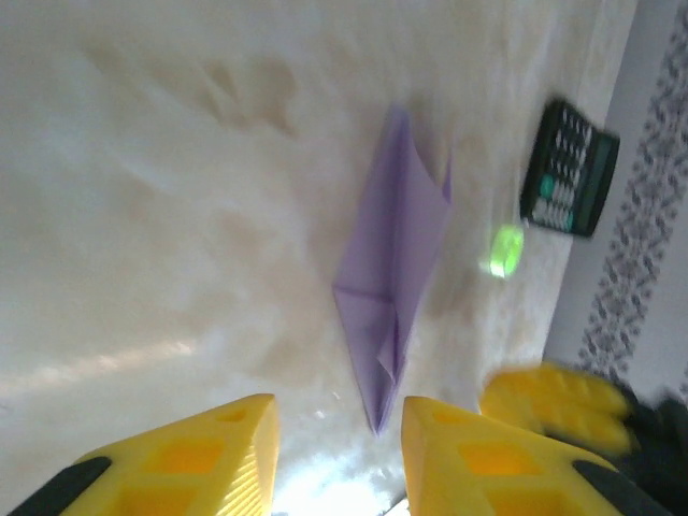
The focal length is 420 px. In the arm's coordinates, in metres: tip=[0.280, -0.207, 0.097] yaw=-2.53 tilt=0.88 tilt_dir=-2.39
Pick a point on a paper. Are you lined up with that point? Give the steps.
Paper: at (390, 255)
Going straight down, the gripper lands at: (153, 308)
Offset right in the image ~ 0.141 m
Offset up in the image ~ -0.016 m, ignoring height (the point only appears above the landing spot because of the viewpoint)
Image right, in the arm's axes = (cos(yaw), sin(yaw)) = (cos(-2.53), sin(-2.53)) = (-0.819, -0.574)
Image up, in the arm's axes = (-sin(yaw), cos(yaw)) = (0.574, -0.819)
Move = offset right * image right + offset up * image up = 0.141 * (-0.819, -0.574) + (-0.016) * (0.574, -0.819) = (-0.125, -0.068) m
New position = tip + move = (0.280, -0.207) + (-0.125, -0.068) = (0.155, -0.275) m
Distance to move = sqrt((-0.125)**2 + (-0.068)**2) = 0.142 m
Lined up (within 0.02 m)? 0.142 >= 0.02, so no
